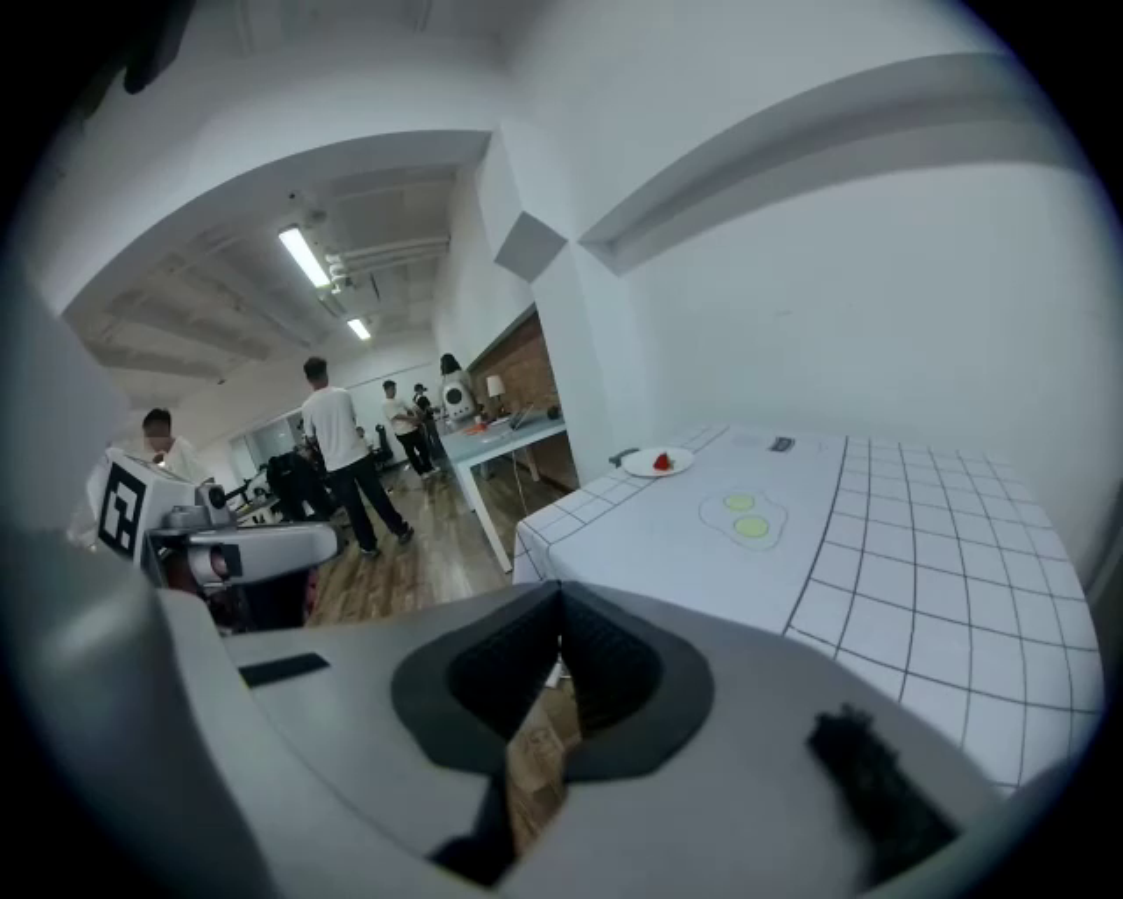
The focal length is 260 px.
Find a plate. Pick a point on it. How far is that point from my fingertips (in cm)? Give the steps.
Where the fingertips would meet: pixel (549, 571), depth ≈ 10.7 cm
Plate: pixel (637, 464), depth ≈ 58.3 cm
Ahead = object depth - fingertip depth = 58.3 - 10.7 = 47.6 cm
Right of the fingertips ≈ 16.9 cm
Down from the fingertips ≈ -1.4 cm
Distance = √(ahead² + right² + down²) = √(47.6² + 16.9² + (-1.4)²) = 50.5 cm
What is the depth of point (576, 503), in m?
0.502
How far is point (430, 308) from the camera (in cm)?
461.1
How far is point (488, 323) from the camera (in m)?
2.138
